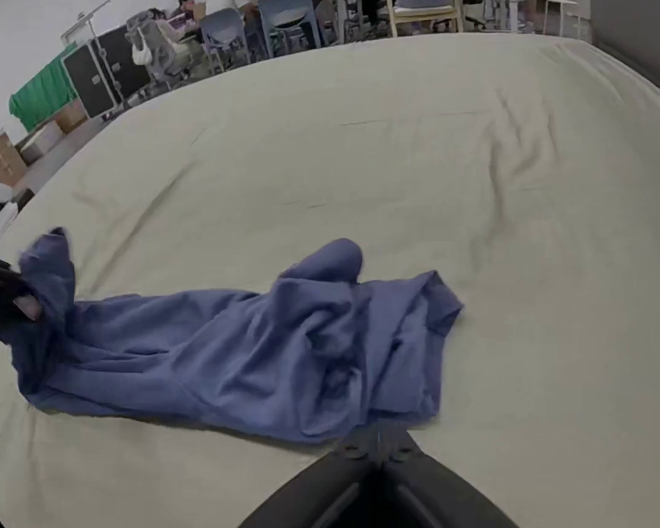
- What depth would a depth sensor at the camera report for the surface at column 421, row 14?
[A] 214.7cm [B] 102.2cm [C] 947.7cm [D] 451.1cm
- A
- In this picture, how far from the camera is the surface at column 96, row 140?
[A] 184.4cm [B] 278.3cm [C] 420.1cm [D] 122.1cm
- D
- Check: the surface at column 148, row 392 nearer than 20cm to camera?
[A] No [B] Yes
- A
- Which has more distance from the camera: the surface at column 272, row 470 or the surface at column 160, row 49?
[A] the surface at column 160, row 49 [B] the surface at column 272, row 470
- A
